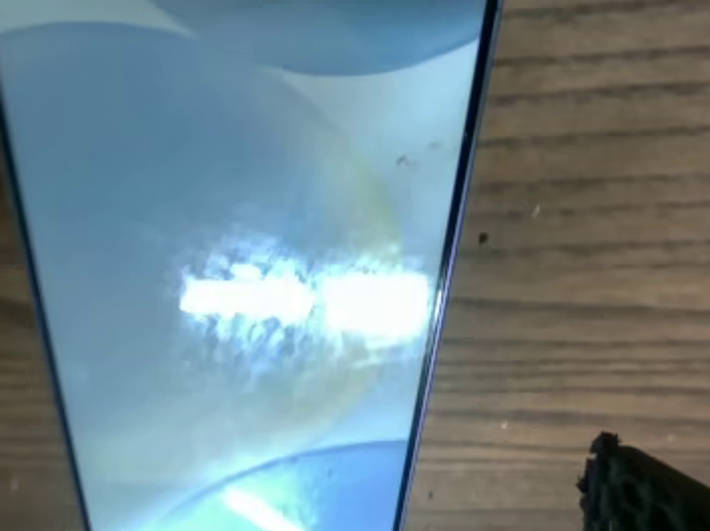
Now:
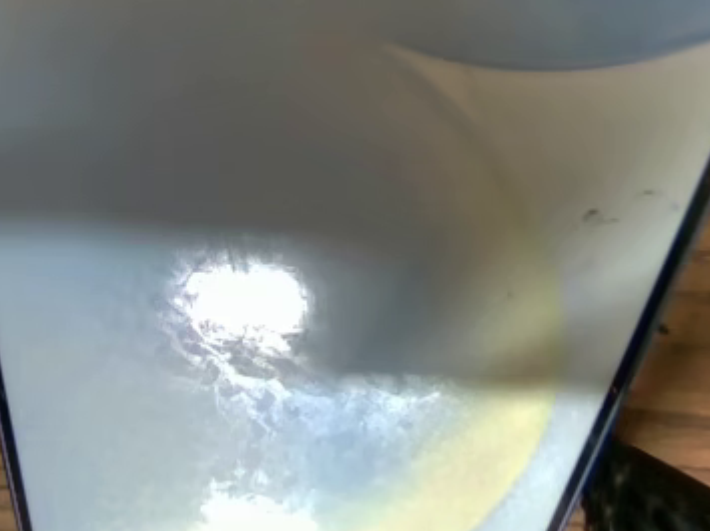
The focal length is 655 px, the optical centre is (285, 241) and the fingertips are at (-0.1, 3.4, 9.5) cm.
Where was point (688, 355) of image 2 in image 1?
[504, 257]
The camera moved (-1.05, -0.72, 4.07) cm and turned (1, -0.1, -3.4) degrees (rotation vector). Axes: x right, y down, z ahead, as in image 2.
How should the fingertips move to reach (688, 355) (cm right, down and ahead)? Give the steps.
Match in image 1: (504, 257)
Lens distortion: small
Without the rotation = (504, 257) rotated by (-1, 0.1, 3.4) degrees = (504, 281)
Shift in x = 504 − 688 = -184 px
Pixels from centre = 504 − 285 = 219 px
Depth = (focal length × move right − pixels from centre × move ahead) / shift = (655 × (-1.05) − 219 × 4.07) / (-184) = (-687.75 − 891.33) / (-184) = -1579.08 / (-184) = 8.6 cm
Right of the camera = (x − centre x) × depth / focal length = (688 − 285) × 8.6 / 655 = 5.3 cm
Down from the camera = (y − centre y) × depth / focal length = (355 − 241) × 8.6 / 655 = 1.5 cm
Offset = (right, down, depth) − fingertips = (5.3, 1.5, 8.6) − (-0.1, 3.4, 9.5) = (5.4, -1.9, -0.9) cm
Between the fingers? no
